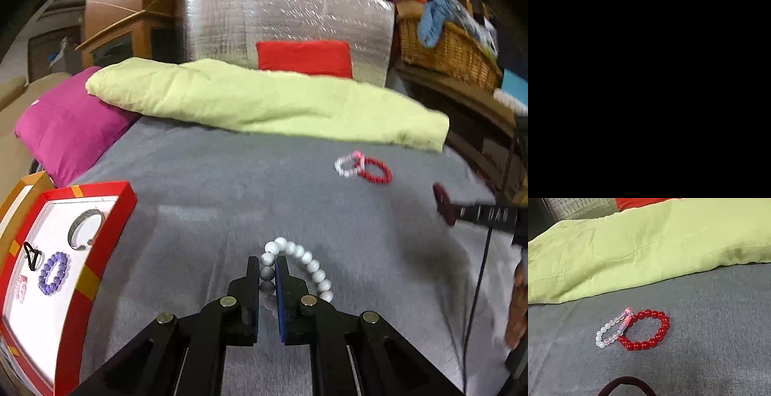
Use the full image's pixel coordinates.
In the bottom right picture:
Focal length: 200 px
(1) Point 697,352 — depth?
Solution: 7.4 inches
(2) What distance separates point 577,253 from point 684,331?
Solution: 10.3 inches
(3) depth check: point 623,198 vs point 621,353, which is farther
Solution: point 623,198
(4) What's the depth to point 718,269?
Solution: 12.1 inches
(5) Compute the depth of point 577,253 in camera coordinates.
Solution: 14.3 inches
